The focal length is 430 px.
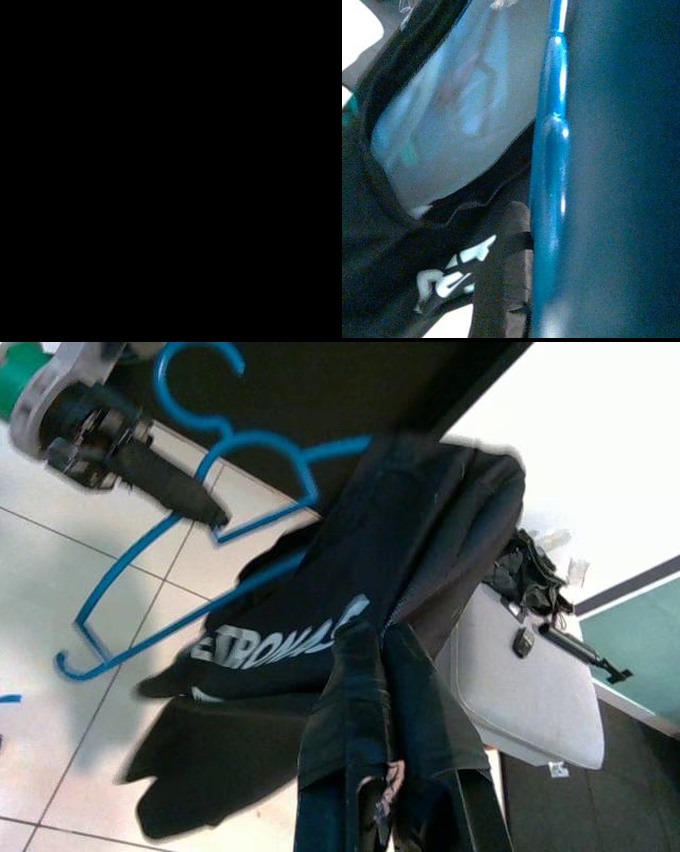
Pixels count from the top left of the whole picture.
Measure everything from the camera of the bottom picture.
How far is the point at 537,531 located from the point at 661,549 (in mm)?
317

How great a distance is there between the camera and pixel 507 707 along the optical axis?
94.1cm

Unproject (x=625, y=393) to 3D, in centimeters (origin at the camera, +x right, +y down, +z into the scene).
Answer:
(57.8, -39.1, 86.9)

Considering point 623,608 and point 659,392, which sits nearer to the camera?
point 659,392

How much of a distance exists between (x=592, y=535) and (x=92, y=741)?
1.236 m

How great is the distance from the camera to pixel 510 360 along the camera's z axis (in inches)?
33.73

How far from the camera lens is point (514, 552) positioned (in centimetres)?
110.2

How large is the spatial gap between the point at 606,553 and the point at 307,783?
4.259ft

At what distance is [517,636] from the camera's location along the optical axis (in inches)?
41.65

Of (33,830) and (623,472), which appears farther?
(623,472)

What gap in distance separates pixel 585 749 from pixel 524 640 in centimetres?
29.2

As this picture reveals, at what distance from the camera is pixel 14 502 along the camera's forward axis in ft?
2.948

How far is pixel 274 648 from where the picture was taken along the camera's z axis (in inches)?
9.56

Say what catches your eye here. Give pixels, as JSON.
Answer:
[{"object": "blue plastic hanger", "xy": [247, 526]}]

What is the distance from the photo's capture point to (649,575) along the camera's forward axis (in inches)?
45.78

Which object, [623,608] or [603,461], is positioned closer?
[603,461]

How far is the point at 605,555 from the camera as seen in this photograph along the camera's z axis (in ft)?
3.757

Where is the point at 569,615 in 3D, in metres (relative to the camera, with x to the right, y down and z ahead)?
(0.650, 0.086, 1.216)
